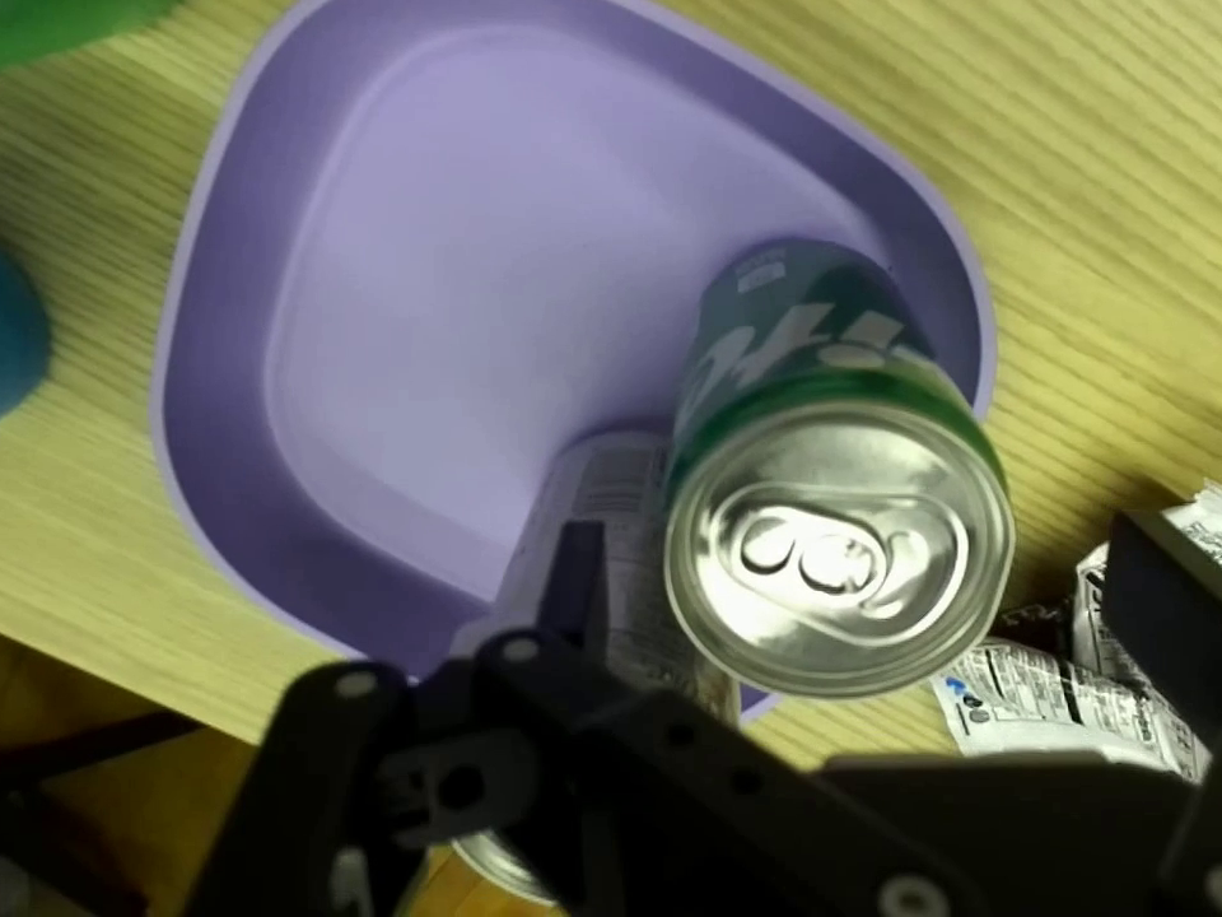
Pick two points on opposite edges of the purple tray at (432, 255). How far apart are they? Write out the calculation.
Actual size ≈ 17.9 cm
Edges: (153, 429), (846, 116)
Size in pixels = sqrt((846 - 153)^2 + (429 - 116)^2) = 760 px
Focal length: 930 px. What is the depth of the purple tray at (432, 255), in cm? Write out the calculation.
Depth = focal length * actual size / size in pixels = 930 * 17.9 / 760 = 21.9 cm
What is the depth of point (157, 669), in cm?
30.1
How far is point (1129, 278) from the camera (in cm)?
23.0
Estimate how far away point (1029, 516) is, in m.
0.260
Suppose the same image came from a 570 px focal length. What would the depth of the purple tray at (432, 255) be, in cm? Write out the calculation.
Depth = focal length * actual size / size in pixels = 570 * 17.9 / 760 = 13.4 cm
